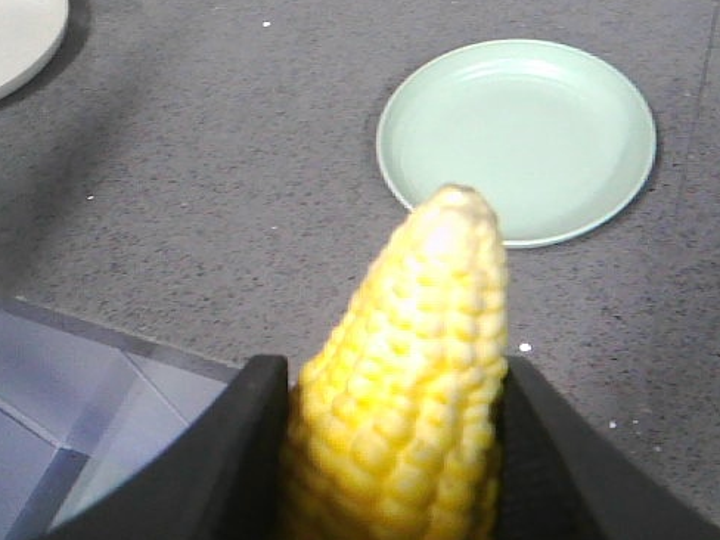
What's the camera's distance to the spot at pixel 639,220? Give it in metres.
0.492 metres
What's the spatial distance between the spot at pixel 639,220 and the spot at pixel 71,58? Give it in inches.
20.3 inches
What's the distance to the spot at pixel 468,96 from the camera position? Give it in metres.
0.563 metres
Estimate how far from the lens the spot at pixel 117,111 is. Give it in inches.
24.8 inches
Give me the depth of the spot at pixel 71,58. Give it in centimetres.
67.5 centimetres
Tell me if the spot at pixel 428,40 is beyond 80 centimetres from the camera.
no
